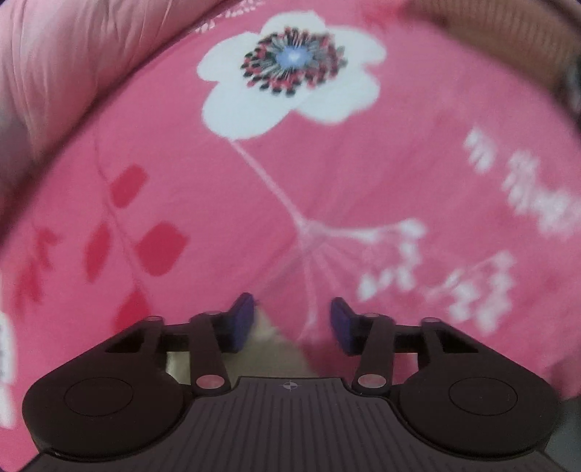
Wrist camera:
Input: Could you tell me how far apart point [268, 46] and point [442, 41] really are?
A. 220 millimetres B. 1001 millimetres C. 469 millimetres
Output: A
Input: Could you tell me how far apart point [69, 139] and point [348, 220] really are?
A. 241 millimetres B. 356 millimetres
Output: B
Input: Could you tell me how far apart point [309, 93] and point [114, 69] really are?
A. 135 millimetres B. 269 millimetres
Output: B
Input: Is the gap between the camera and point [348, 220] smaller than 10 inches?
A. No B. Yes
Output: B
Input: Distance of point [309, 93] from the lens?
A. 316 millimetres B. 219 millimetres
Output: B
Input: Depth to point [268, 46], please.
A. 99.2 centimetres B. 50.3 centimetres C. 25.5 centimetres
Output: C
